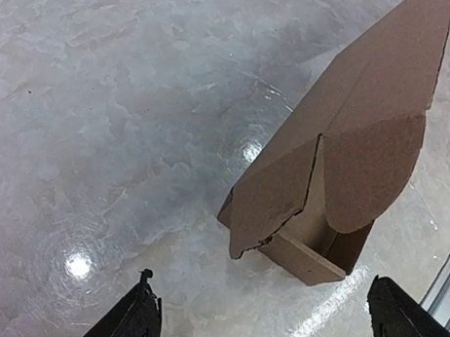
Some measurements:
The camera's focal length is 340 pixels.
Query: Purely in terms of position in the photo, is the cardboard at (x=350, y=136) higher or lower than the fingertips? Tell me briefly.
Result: The cardboard at (x=350, y=136) is higher in the photo.
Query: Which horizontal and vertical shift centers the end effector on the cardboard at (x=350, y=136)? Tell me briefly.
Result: Roughly 33mm to the right and 29mm up.
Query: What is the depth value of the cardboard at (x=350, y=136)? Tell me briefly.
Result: Maybe 125mm.
